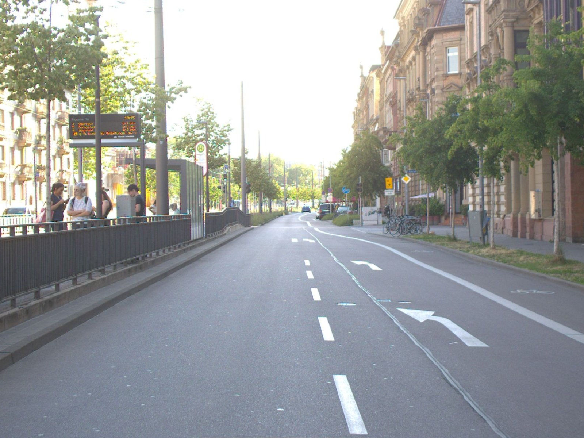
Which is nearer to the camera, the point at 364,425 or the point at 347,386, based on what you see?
the point at 364,425

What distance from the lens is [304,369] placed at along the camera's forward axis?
11991 millimetres

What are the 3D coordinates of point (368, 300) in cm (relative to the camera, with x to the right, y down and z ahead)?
(127, 133, 2065)

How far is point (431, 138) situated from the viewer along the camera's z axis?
50871 millimetres

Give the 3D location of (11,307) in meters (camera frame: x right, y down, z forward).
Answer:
(-3.30, 1.04, 14.71)

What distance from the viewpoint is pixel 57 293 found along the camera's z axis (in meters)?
16.9

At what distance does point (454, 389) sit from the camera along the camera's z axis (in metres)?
10.9

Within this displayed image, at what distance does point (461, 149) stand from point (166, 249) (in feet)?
48.3

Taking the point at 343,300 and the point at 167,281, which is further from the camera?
the point at 167,281

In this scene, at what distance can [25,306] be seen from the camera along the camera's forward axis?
14741 mm

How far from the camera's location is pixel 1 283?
13.6 m

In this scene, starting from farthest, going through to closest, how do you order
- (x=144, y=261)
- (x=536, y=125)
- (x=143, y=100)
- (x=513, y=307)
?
1. (x=143, y=100)
2. (x=536, y=125)
3. (x=144, y=261)
4. (x=513, y=307)

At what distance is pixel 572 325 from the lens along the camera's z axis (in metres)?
17.0

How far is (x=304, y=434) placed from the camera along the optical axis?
8.58 m

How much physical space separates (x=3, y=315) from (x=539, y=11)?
36675 mm

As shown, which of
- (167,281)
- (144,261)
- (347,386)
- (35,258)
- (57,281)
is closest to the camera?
(347,386)

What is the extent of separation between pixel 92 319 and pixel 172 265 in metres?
12.5

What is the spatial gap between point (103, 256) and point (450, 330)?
7.05 m

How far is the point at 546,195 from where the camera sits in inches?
1845

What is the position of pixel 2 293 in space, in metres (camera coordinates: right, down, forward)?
(-3.15, 0.81, 13.58)

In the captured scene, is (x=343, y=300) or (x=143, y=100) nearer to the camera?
(x=343, y=300)

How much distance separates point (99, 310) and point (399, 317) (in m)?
4.23

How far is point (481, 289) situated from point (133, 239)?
6.72 metres
